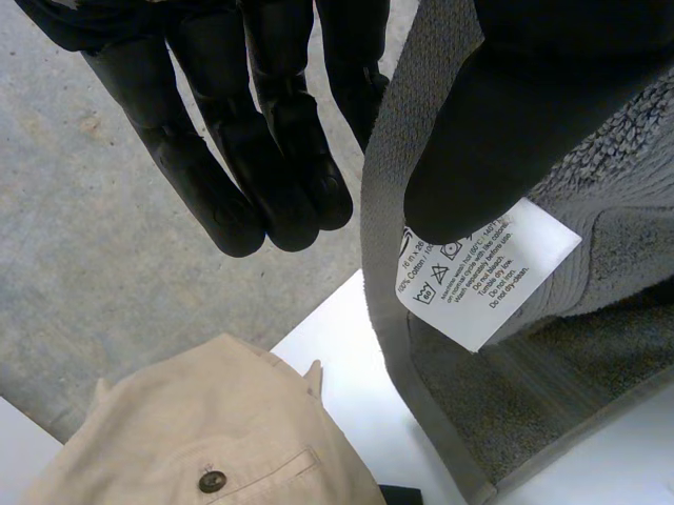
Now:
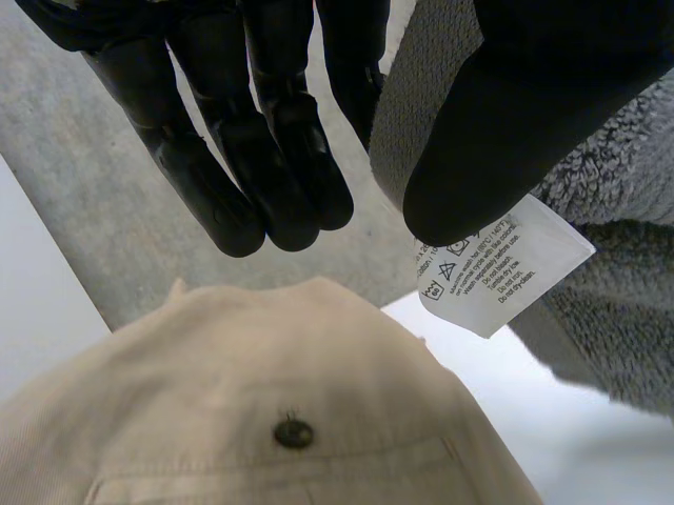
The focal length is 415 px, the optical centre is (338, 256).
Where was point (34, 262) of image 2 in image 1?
out of view
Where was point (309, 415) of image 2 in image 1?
[220, 464]
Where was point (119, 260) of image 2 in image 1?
[37, 358]
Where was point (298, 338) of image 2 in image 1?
[209, 401]
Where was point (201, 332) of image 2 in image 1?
[132, 422]
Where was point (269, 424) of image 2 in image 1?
[194, 480]
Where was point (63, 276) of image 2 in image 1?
out of view
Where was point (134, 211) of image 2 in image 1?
[39, 311]
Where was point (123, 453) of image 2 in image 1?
out of view
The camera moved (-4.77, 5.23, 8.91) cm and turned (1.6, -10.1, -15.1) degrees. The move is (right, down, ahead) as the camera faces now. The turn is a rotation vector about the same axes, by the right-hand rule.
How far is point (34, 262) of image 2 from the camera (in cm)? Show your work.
Match in image 1: out of view, so can't triangulate
Depth by eye ≈ 48.1 cm
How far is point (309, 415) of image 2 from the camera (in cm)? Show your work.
Match in image 1: (220, 464)
Lens distortion: small
Corrected for the turn = (220, 464) rotated by (-1.6, 10.1, 15.1) degrees = (245, 441)
Disparity in x = 245 - 309 = -64 px
Pixels from centre = 245 - 338 = -93 px
Depth = (focal length · move right - pixels from centre · move ahead) / disparity = (415 · (-4.77) - (-93) · 8.91) / (-64) = (-1979.55 - (-828.63)) / (-64) = -1150.92 / (-64) = 18.0 cm
